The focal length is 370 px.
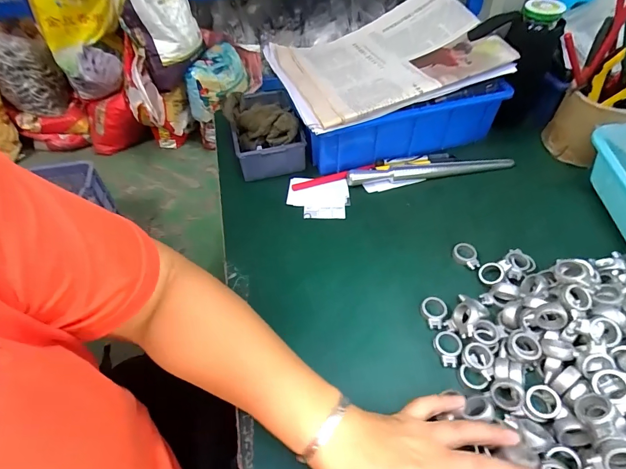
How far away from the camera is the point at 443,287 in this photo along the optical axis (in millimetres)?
414

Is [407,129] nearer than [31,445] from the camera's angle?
No

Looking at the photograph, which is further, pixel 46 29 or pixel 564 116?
pixel 46 29

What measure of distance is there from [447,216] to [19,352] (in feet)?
1.448

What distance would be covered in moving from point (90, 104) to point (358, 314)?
6.842ft

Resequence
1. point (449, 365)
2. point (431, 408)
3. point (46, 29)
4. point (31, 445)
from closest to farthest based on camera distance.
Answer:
point (31, 445) < point (431, 408) < point (449, 365) < point (46, 29)

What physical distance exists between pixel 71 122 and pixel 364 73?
6.773ft

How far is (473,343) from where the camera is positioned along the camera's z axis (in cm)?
35.3

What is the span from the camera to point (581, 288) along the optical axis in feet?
1.154

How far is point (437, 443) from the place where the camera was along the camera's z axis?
0.276 m

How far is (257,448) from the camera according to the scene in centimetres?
31.8

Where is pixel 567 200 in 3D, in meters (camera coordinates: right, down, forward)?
(0.335, -0.044, 0.491)

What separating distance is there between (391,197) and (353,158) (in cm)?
7.8

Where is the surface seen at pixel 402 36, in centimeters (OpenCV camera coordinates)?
(13.4, -29.5, 55.5)

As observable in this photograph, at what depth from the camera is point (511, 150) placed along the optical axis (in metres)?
0.569

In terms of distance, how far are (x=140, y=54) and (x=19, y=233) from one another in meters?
1.992

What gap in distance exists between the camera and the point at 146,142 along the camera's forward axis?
2069 millimetres

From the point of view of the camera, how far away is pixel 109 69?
72.78 inches

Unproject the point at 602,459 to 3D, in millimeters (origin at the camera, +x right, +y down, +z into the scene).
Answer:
(211, 164, 272)

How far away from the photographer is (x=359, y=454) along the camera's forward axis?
0.261 m

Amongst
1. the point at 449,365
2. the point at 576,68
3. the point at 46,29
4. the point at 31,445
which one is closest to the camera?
the point at 31,445

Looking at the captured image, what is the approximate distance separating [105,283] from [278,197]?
0.293m

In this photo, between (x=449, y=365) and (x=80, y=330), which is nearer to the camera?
(x=80, y=330)
